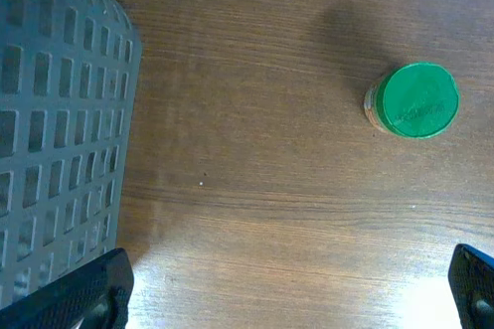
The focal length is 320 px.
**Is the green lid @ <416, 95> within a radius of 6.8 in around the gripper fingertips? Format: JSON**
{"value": false}

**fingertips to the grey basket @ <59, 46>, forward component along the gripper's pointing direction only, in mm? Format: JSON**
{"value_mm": 153}

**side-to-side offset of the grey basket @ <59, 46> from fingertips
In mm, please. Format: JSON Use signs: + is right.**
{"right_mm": -158}

